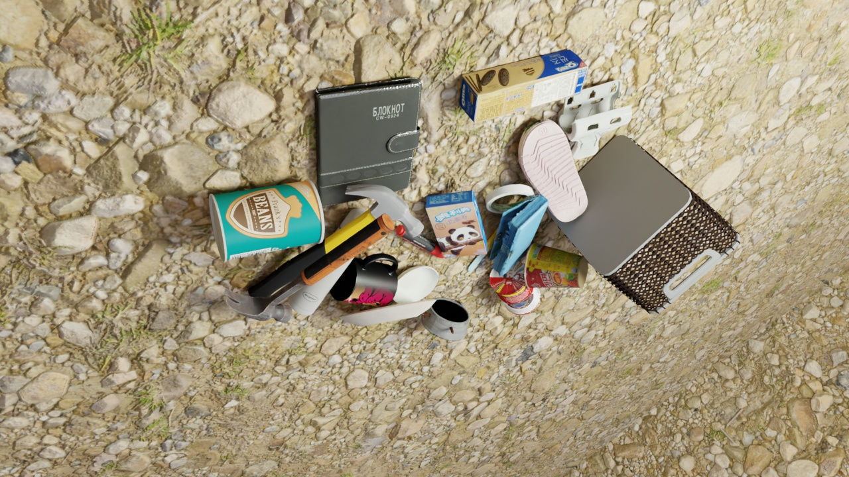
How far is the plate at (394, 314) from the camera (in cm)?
117.6
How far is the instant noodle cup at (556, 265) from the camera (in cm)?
128.0
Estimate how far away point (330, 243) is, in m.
0.988
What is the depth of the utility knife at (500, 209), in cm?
126.2
